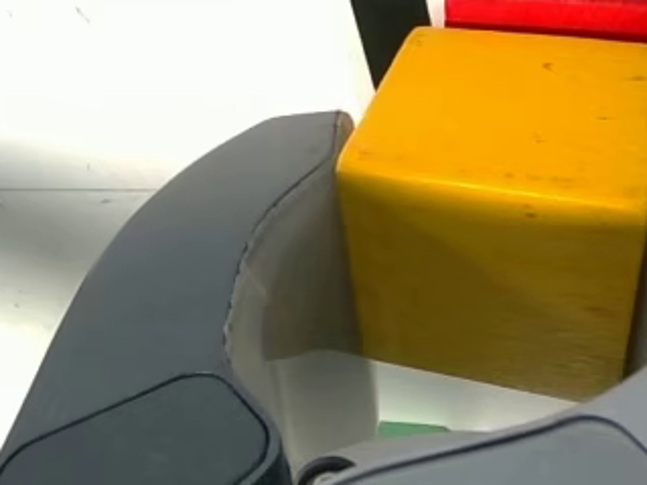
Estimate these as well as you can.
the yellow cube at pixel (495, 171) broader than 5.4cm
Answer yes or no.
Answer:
No.
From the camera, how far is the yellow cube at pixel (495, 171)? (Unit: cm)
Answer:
Approximately 9.9cm.
